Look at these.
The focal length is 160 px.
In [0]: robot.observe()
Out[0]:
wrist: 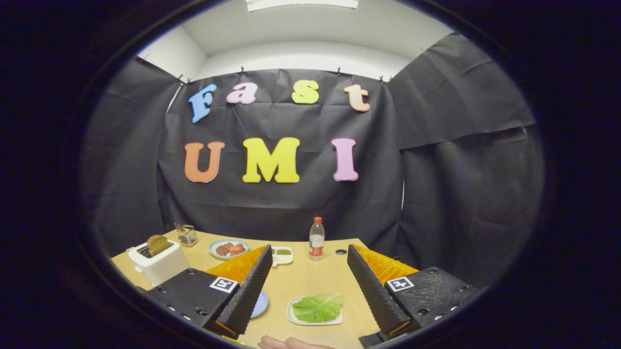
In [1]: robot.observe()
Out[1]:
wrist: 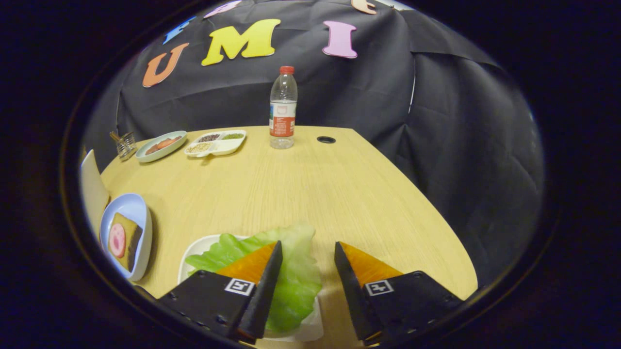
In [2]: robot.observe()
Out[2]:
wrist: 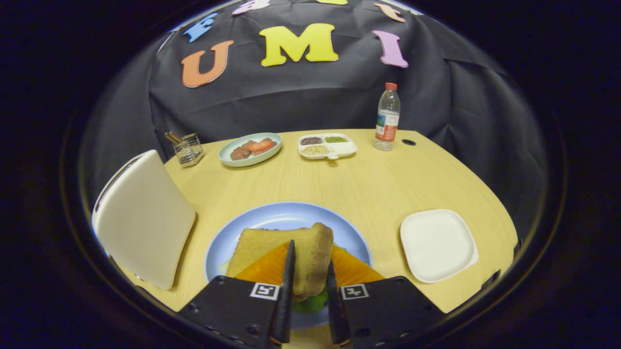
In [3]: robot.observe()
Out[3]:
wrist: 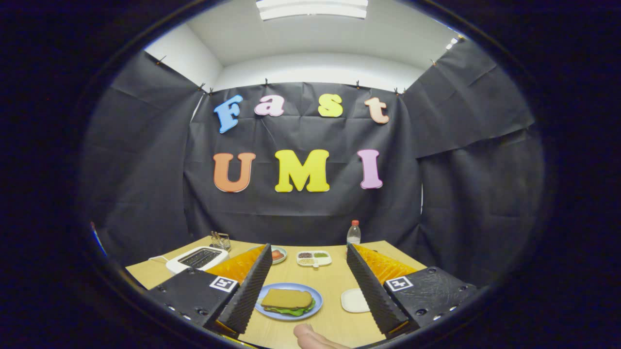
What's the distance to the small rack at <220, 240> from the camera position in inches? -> approx. 23.3 inches
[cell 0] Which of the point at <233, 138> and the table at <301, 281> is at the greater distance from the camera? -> the point at <233, 138>
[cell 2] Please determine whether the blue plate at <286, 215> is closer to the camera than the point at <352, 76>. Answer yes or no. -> yes
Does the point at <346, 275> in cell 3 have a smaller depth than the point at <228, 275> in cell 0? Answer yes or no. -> no
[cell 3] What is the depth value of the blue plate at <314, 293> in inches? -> approx. 14.0 inches
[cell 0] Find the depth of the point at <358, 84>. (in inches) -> approx. 39.6 inches
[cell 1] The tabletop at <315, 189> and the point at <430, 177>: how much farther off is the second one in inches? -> approx. 12.8 inches
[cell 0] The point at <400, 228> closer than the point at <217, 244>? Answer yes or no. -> no
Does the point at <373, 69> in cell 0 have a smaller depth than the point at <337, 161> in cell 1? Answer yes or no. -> no
